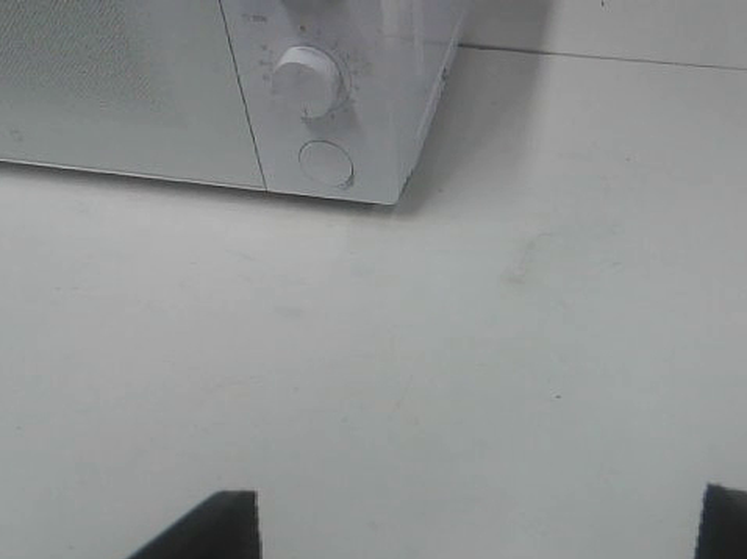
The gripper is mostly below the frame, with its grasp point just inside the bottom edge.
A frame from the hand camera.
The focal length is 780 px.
Along its own axes, the gripper should go toward the dial at <310, 85> by 8.6 cm left and 5.1 cm up.
Laterally, the round button at <327, 164> lies away from the gripper tips by 8.7 cm left.
Projected onto the approach axis, the distance from the fingertips to the round button at <327, 164> comes to 41.8 cm.
Moving straight along its axis, the tool tip reaches the level of the dial at <310, 85> after 37.1 cm.
